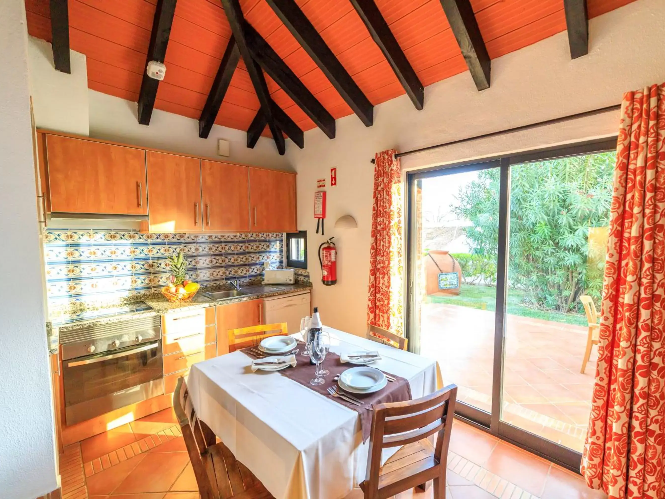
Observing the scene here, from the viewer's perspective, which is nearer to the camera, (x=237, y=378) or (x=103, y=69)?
(x=237, y=378)

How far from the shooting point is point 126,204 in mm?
2694

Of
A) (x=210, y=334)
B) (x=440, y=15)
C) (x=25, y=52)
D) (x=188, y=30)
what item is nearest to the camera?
(x=25, y=52)

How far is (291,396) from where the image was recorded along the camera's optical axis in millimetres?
1448

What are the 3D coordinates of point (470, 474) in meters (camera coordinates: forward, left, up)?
(1.91, -0.92, -1.49)

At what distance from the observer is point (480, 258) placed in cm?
235

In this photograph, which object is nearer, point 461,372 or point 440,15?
point 440,15

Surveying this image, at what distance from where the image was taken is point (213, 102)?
3.09 meters

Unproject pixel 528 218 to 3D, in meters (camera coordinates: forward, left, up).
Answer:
(2.10, -1.44, 0.23)

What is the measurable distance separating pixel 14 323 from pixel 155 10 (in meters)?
2.43

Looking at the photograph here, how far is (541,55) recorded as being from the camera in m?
1.84

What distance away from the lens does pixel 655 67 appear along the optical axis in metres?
1.48

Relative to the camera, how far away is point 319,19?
2.28 meters

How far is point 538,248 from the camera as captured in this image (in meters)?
2.07

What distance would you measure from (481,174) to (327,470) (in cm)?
222

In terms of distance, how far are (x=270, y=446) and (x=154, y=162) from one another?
2712mm

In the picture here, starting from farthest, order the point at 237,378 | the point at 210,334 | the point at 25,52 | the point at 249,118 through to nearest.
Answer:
the point at 249,118 > the point at 210,334 > the point at 237,378 > the point at 25,52

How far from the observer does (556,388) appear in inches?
88.4

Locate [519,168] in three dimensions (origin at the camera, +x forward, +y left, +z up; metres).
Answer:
(2.08, -1.37, 0.59)

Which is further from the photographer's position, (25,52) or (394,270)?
(394,270)

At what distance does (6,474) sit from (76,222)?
216cm

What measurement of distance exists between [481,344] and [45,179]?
3784 mm

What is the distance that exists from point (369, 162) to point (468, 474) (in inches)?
104
